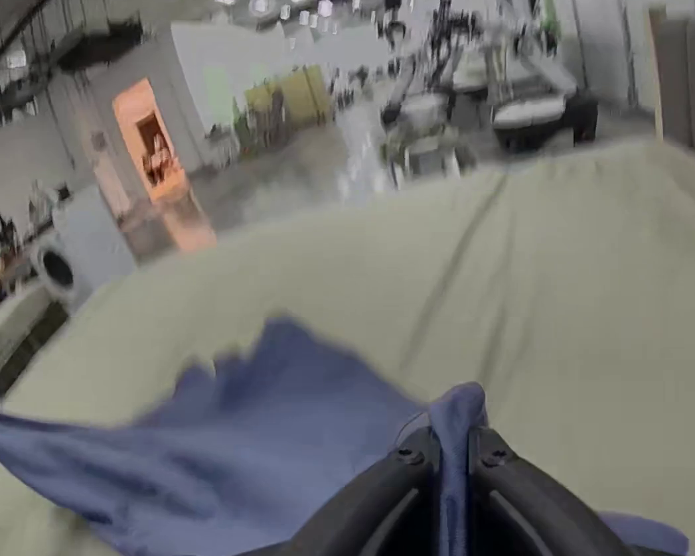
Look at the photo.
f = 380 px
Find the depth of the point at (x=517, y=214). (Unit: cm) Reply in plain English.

The depth of the point at (x=517, y=214) is 64.5 cm.

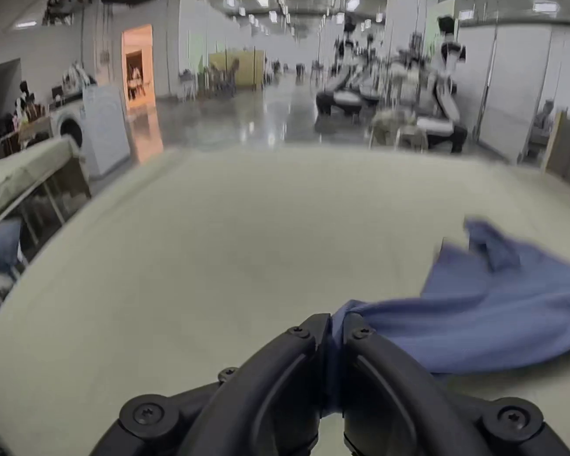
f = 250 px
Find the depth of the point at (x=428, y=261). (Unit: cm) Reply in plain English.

The depth of the point at (x=428, y=261) is 39.7 cm.

